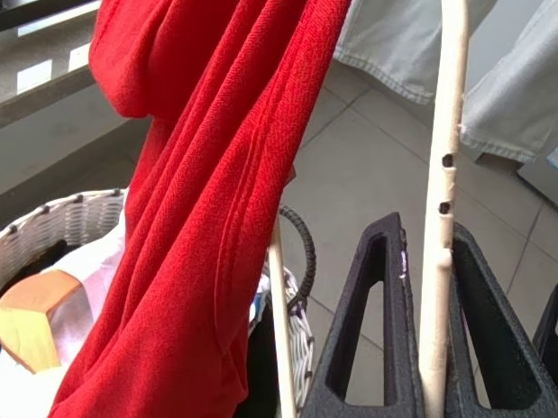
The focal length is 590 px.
### Distance, the small round white laundry basket at <11, 235> to point <46, 31>? Answer in mm.
My estimate is 485 mm.

### Which is nearest the camera out of point <100, 152> and the small round white laundry basket at <11, 235>?
The small round white laundry basket at <11, 235> sits closer.

### the depth at point <492, 139>? Answer in mm.
917 mm, roughly.

### is point <46, 31> behind point <542, 185> depth-wise
no

### From the camera's point of view, is point <542, 269> more than 2400 mm away?
no

### Depth to point <548, 343>, please. Answer in mm.
Approximately 630 mm.

### Point <542, 185> from point <492, 139>, distance? Answer in mm.
Somewhere around 817 mm.

### Please report the distance between the lens and point <66, 107>. Answer in mm.
It's about 1031 mm away.

